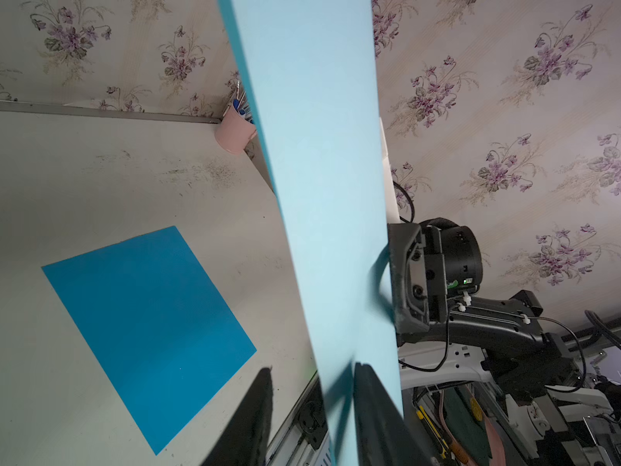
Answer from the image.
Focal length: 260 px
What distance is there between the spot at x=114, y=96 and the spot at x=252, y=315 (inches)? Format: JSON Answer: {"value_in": 22.5}
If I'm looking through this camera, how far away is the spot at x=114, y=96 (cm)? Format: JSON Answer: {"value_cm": 61.8}
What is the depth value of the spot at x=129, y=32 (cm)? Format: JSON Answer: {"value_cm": 53.8}
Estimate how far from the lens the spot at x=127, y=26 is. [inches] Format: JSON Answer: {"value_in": 20.8}
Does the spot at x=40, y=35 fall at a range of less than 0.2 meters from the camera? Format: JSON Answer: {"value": false}
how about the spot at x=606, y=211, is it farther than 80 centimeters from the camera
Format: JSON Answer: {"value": false}
